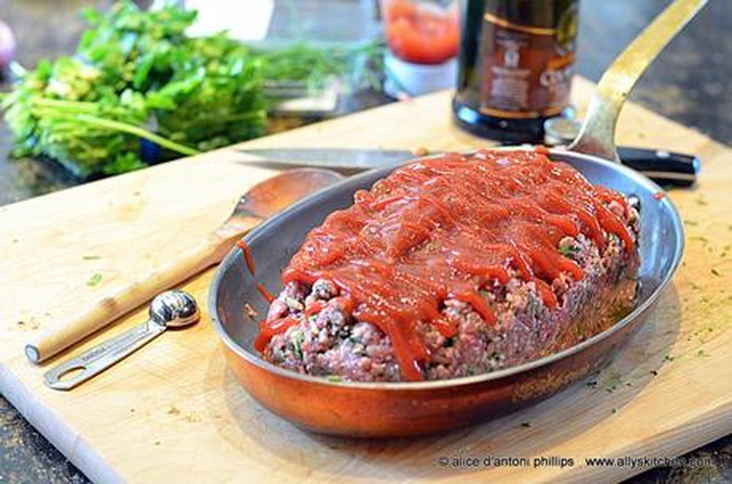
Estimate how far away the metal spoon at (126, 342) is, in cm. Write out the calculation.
Edges: (43, 380), (195, 299)
Physical size across the line of sight ≈ 9.6 cm
Apparent size = √((195 - 43)² + (380 - 299)²) = 172 px
Focal length ≈ 1080 px
Depth = focal length · physical size / apparent size = 1080 · 9.6 / 172 = 60.3 cm
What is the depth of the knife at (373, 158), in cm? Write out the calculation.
Edges: (239, 150), (699, 170)
Physical size across the line of sight ≈ 33.5 cm
Apparent size = √((699 - 239)² + (170 - 150)²) = 460 px
Depth = focal length · physical size / apparent size = 1080 · 33.5 / 460 = 78.7 cm
